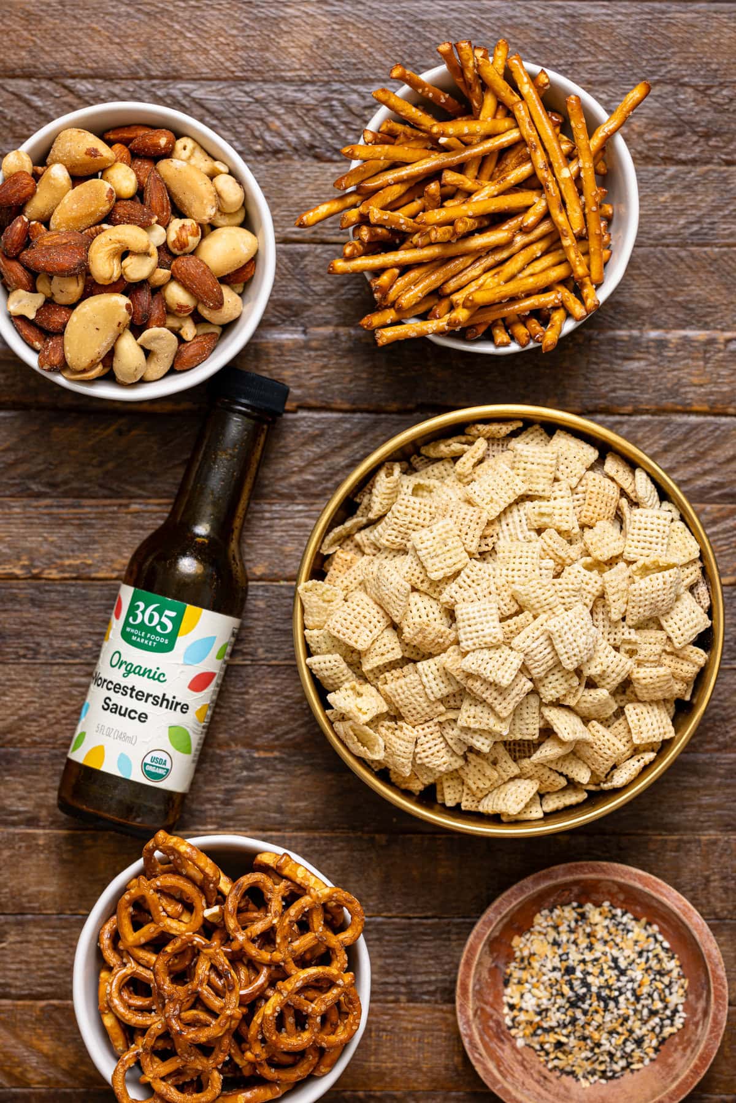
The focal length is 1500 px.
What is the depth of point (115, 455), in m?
0.598
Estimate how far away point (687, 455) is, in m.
0.600
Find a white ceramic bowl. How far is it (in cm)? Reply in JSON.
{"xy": [611, 181], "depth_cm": 56.2}
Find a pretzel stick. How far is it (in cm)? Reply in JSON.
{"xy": [555, 206], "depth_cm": 53.8}
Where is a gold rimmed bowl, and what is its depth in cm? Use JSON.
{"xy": [684, 709], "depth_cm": 56.4}
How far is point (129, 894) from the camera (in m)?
0.537
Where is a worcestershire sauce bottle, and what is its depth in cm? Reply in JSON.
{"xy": [171, 628], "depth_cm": 54.9}
